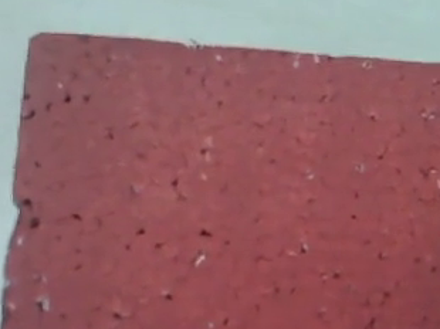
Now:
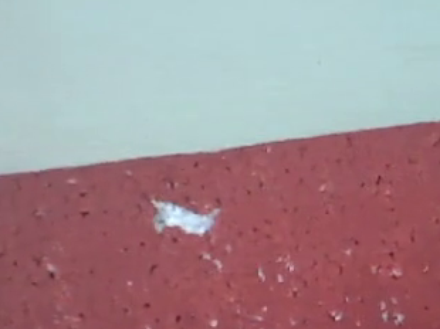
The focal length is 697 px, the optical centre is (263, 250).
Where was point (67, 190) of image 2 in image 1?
out of view
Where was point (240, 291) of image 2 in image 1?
out of view
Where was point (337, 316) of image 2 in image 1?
out of view
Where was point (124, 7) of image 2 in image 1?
out of view
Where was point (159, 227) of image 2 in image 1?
out of view
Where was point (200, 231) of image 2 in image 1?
out of view
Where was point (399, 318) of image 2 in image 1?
out of view
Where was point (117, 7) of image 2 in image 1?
out of view
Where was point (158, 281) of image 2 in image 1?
out of view
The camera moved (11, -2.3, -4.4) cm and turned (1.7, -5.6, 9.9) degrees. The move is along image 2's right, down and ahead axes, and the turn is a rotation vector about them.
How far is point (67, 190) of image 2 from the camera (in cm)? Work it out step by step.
Same point in image 1: out of view, so can't triangulate
Depth by eye: about 20.1 cm
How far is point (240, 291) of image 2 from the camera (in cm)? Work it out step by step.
Same point in image 1: out of view, so can't triangulate
Depth by eye: about 19.2 cm
